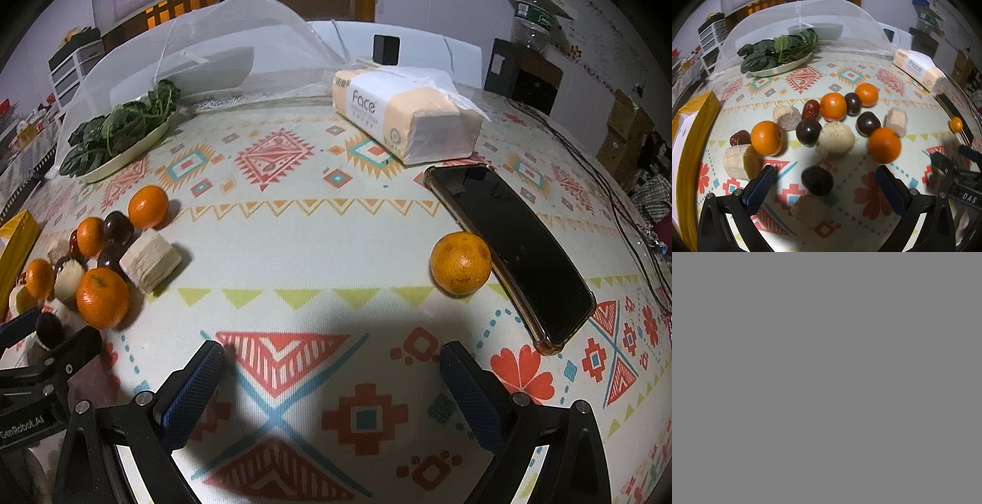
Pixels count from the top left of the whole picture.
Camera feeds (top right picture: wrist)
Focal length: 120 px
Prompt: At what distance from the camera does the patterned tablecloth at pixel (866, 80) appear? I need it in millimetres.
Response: Roughly 204 millimetres from the viewpoint.

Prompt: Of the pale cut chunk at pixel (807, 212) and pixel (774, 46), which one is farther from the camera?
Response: Pixel (774, 46), it's more distant.

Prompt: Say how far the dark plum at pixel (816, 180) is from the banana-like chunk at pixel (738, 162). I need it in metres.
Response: My estimate is 0.071 metres.

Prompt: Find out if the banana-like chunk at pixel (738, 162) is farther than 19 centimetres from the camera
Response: No.

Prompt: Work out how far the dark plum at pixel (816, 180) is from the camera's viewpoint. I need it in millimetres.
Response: It's 85 millimetres away.

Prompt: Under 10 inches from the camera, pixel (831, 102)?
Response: Yes.

